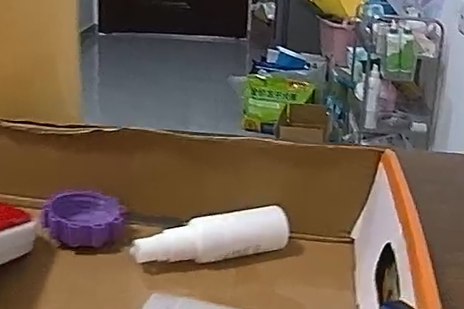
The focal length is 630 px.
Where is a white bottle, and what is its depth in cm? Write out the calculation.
Pixel: (205, 239)
Edge pixels: (130, 251), (288, 225)
Span in the image = √((288 − 130)² + (251 − 225)²) = 160 px
Physical span ≈ 9.9 cm
Distance from the camera = focal length × physical span / span in the image = 630 × 9.9 / 160 = 39.0 cm
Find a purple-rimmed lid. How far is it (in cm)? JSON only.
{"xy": [79, 220], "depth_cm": 39.8}
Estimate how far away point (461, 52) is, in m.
1.707
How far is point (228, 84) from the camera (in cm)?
361.3
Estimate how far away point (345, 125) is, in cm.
228.6
